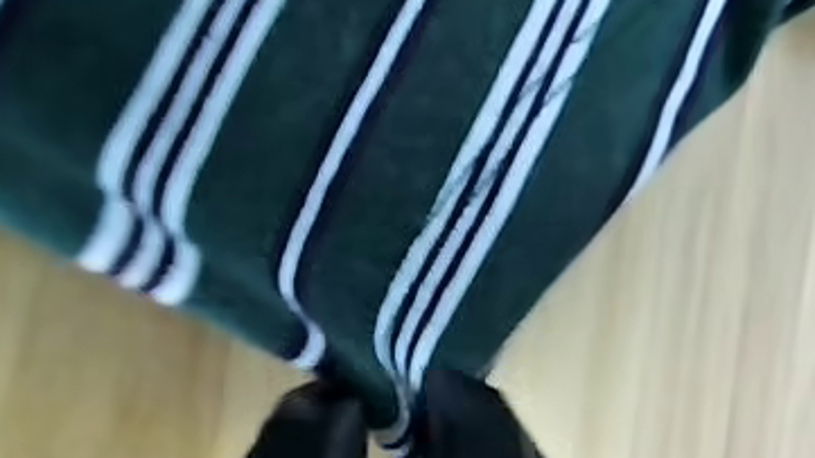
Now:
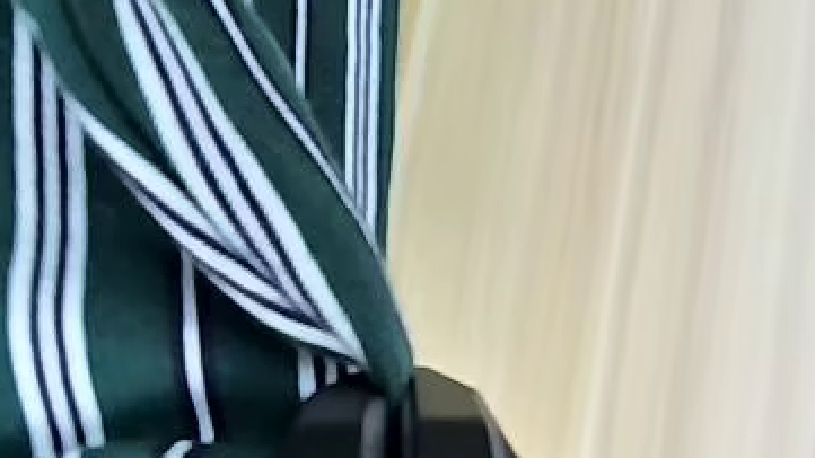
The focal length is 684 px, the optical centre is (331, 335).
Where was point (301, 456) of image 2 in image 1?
on the gripper
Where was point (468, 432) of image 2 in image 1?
on the gripper
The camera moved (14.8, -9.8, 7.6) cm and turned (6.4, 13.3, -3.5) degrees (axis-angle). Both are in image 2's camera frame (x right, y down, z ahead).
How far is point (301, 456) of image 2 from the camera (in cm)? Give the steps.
Same point in image 1: it moves with the camera, so can't triangulate
Estimated depth ≈ 7.2 cm
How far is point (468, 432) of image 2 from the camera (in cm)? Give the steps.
Same point in image 1: it moves with the camera, so can't triangulate
Estimated depth ≈ 7.6 cm
